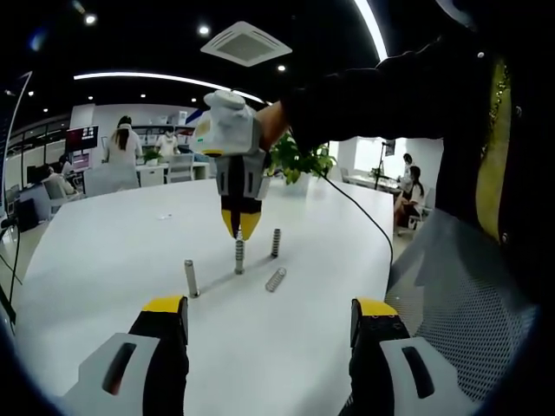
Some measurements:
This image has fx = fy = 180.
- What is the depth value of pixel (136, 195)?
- About 718 mm.
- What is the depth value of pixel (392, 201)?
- About 1196 mm.
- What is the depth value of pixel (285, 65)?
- About 2881 mm.
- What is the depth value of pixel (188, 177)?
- About 2859 mm.
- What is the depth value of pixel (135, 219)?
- About 450 mm.
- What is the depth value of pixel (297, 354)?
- About 159 mm.
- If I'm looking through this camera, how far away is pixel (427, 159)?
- About 3349 mm.
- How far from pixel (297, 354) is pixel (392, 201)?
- About 1388 mm.
